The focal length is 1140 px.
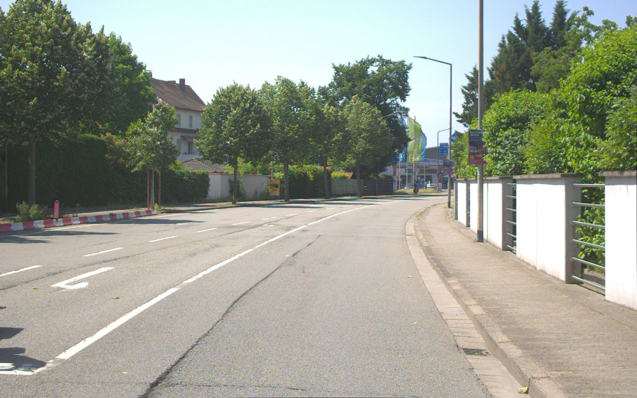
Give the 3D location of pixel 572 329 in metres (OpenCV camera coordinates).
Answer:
(2.61, 1.37, 11.62)

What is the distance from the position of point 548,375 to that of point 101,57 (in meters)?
35.3

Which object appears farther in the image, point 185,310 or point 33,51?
point 33,51

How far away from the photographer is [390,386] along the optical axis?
8967 millimetres

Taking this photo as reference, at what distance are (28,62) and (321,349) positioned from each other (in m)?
34.2

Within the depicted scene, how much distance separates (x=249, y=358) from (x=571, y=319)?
407 cm

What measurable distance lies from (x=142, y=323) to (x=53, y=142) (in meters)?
41.6

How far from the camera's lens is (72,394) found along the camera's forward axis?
8.18m

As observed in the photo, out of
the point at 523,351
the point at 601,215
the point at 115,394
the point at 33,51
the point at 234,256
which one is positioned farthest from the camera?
the point at 33,51

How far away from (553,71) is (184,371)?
6809cm

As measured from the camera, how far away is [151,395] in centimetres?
826

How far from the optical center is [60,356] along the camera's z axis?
999 cm

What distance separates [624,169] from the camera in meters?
13.5

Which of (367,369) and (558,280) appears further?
(558,280)

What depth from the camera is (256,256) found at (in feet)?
75.5

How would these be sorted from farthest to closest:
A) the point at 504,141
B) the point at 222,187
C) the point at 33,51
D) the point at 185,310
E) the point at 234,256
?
the point at 222,187, the point at 33,51, the point at 504,141, the point at 234,256, the point at 185,310

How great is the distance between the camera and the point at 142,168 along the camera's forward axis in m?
61.9

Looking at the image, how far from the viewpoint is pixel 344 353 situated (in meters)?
10.6

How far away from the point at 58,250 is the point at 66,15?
2069 centimetres

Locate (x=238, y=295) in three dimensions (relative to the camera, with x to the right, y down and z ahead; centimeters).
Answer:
(-105, 134, 1533)

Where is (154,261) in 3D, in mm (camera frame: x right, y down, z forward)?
(-3003, 1219, 21027)

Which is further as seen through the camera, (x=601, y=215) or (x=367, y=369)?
(x=601, y=215)

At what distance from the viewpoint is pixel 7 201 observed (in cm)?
4836
